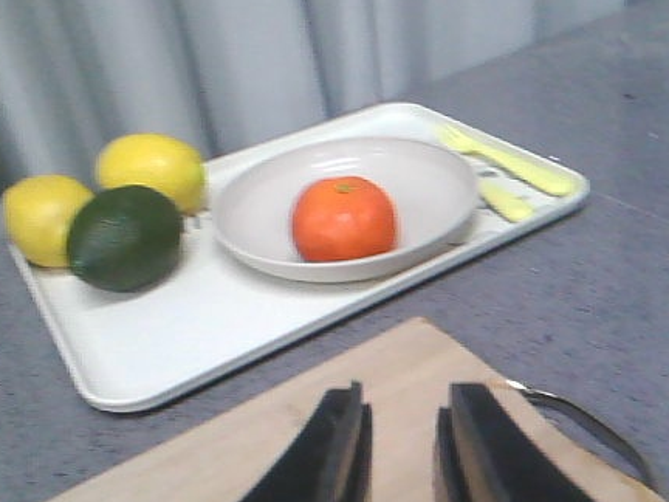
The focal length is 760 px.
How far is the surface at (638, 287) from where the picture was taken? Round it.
45 cm
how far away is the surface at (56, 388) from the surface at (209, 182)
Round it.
26 cm
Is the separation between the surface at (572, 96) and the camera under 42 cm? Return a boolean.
false
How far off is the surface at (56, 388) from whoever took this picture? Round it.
46 cm
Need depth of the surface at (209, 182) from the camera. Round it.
67 cm
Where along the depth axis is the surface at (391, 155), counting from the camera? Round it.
63 cm
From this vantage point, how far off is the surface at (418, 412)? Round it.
37 cm
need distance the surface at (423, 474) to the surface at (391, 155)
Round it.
34 cm
